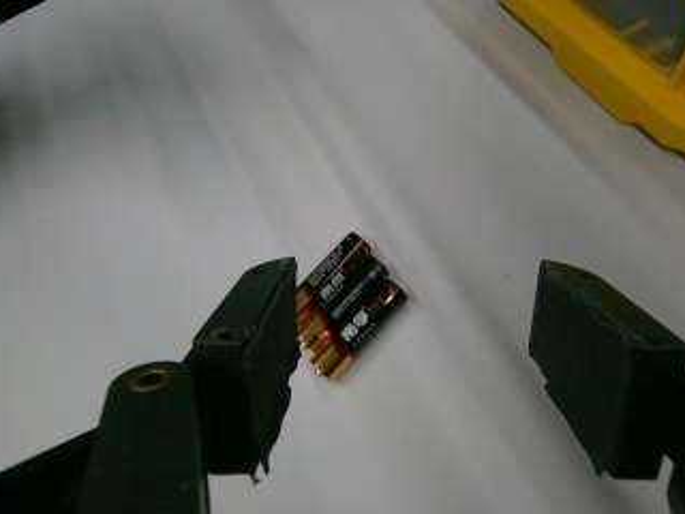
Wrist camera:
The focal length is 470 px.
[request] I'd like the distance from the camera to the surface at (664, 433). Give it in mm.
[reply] 70
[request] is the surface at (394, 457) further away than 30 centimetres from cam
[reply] no
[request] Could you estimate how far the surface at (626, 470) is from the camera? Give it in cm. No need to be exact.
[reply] 7
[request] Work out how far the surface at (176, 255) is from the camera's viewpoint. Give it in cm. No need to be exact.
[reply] 25
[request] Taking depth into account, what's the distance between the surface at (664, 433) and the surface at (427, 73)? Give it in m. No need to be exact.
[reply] 0.23
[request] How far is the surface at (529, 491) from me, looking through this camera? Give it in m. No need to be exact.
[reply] 0.17
